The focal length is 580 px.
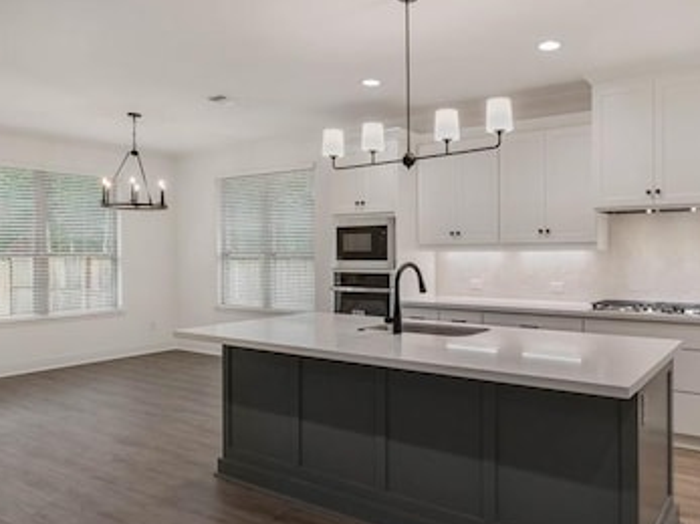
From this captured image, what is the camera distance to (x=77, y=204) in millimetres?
7533

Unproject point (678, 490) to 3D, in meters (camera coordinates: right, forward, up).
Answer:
(1.86, 3.08, -1.30)

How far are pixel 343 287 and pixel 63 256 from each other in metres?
3.74

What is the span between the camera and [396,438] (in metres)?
2.78

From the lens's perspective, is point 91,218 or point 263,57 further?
point 91,218

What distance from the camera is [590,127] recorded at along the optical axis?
4.32 m

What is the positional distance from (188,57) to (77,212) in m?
4.11

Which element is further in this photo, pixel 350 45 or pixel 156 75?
pixel 156 75

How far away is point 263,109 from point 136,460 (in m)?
3.24

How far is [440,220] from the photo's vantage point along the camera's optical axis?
17.2 ft

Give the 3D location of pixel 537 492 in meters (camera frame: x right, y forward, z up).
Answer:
(0.78, 2.32, -0.95)

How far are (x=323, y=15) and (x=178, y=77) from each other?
1.76 metres

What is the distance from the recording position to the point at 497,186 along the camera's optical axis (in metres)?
4.85

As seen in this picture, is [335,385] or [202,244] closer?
[335,385]

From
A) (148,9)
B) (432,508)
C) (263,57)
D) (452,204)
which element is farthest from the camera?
(452,204)

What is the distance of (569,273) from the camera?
4.74 m

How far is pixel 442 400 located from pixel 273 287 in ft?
16.2

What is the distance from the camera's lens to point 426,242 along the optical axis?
17.5 feet

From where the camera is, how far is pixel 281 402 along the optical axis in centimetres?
328

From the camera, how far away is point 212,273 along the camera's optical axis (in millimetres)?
7955

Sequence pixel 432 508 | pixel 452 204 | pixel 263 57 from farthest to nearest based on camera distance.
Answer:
pixel 452 204
pixel 263 57
pixel 432 508

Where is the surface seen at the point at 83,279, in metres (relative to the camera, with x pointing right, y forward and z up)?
(-3.22, 7.62, -0.22)

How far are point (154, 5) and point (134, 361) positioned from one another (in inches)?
205
